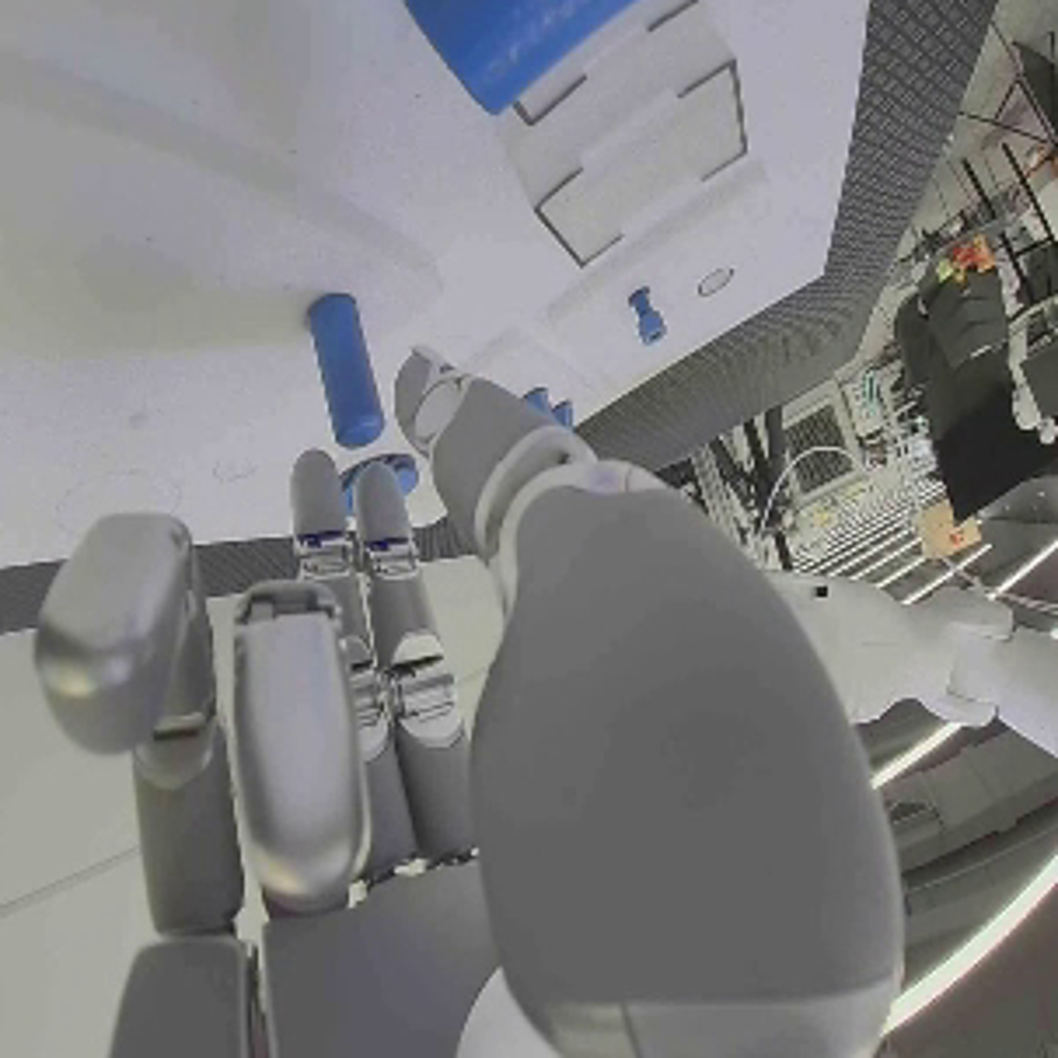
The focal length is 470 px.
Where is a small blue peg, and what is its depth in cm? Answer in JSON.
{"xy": [343, 371], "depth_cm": 13.0}
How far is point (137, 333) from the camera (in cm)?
10.9
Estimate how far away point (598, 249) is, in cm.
15.0
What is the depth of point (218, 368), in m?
0.14
